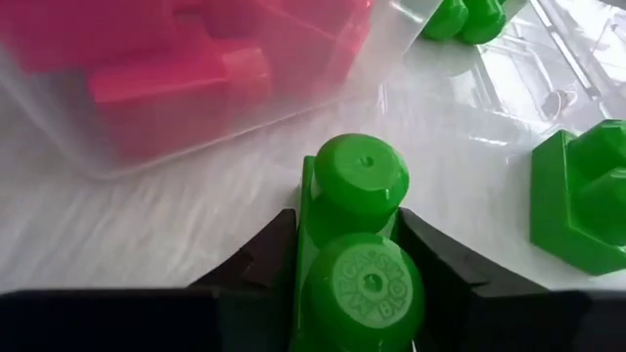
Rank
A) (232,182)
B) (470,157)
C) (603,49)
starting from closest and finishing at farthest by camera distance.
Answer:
1. (232,182)
2. (470,157)
3. (603,49)

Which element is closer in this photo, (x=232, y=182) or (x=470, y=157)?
(x=232, y=182)

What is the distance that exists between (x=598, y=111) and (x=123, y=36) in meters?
0.275

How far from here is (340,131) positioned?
140 mm

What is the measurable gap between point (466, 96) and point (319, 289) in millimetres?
158

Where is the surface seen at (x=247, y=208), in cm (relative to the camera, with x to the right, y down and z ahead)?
(-2.1, 1.1, 10.9)

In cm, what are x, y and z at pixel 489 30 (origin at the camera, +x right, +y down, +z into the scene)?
(11.7, -9.5, 20.3)

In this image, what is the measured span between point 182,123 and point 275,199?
0.041 meters

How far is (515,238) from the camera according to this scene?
0.134m

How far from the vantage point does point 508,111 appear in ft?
0.600

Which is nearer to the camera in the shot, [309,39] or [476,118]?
[309,39]

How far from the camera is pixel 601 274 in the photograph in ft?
0.423

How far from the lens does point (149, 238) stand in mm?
96

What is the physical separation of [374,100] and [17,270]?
0.145 meters

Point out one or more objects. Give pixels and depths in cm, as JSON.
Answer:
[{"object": "green block", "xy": [357, 243], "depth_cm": 7.2}]

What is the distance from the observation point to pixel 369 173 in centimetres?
8.3

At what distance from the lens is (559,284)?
12.8 cm

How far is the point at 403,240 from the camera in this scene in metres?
0.089
